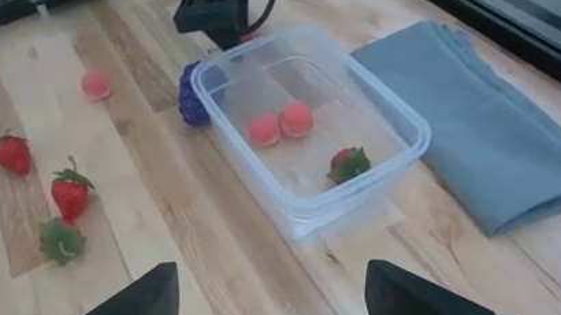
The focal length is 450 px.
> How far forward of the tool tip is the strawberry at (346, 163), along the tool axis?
That'd be 25.6 cm.
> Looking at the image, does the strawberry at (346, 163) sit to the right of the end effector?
Yes.
